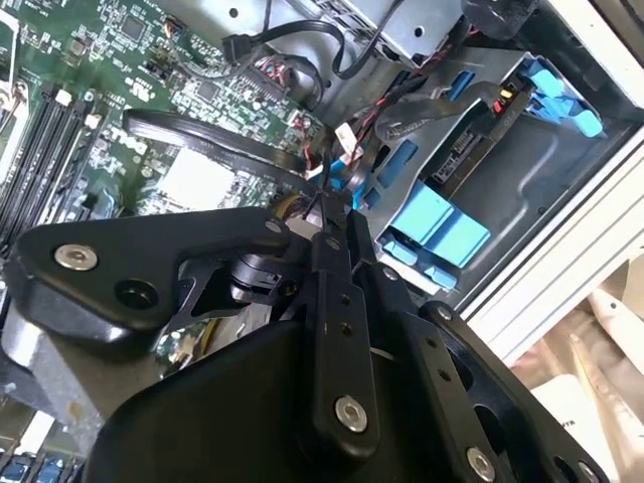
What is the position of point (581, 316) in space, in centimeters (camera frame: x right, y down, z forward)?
(49.5, 14.4, 75.0)

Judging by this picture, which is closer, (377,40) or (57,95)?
(377,40)

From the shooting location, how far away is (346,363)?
0.074 m

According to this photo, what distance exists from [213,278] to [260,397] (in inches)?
1.65

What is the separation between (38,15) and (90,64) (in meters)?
0.037

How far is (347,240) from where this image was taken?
0.141 meters

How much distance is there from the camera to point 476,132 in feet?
0.622

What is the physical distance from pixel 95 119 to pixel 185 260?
23.4 centimetres

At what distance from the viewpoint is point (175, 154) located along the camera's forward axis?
300mm

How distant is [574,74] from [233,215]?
177 millimetres

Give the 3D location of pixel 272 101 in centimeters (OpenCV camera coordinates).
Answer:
(-3.6, -10.4, 29.5)

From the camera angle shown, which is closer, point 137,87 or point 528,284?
point 137,87

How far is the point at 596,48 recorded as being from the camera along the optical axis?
0.532ft

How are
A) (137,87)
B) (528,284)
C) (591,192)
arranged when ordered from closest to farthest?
(591,192) < (137,87) < (528,284)

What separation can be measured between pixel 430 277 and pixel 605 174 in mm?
99

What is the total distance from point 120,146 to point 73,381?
27.3 cm

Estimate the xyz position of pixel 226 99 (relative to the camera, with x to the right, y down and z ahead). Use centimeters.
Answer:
(-6.8, -10.3, 29.0)

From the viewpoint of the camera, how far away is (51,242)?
0.069 metres

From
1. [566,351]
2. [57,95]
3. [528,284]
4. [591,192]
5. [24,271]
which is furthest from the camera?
[566,351]

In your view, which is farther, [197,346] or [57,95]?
[197,346]

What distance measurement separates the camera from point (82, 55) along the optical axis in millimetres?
263

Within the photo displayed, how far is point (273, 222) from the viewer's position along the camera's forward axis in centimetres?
11.3

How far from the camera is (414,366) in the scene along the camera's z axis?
0.082 metres
